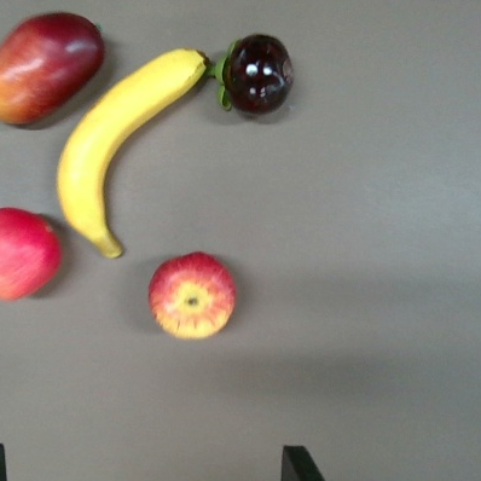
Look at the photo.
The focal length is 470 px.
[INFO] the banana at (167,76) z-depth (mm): 384
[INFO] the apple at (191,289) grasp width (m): 0.070
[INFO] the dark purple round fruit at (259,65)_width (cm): 5.4
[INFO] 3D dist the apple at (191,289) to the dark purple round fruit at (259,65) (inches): 7.2
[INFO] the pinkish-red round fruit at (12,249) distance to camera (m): 0.373
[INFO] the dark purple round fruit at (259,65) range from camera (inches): 14.3
